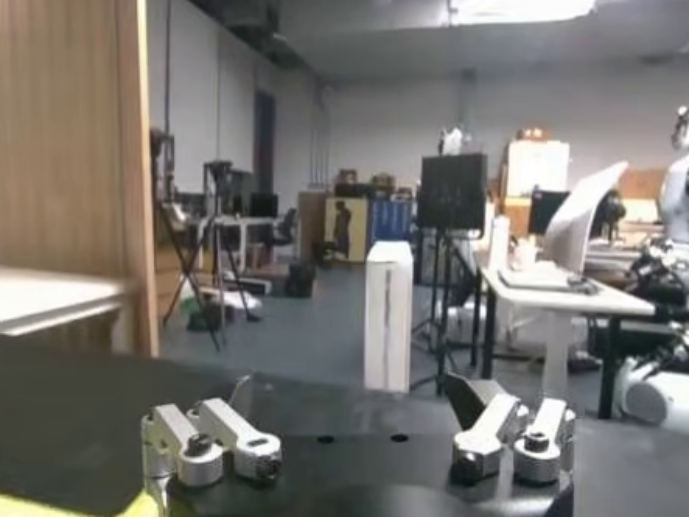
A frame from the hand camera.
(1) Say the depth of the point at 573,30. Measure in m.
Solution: 6.161 m
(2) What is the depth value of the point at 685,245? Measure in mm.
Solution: 2351 mm
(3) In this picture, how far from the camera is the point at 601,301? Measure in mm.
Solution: 1322 mm
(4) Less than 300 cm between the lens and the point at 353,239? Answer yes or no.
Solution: no
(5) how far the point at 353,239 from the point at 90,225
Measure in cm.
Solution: 607.6 cm
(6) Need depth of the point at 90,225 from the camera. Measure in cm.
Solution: 164.8 cm
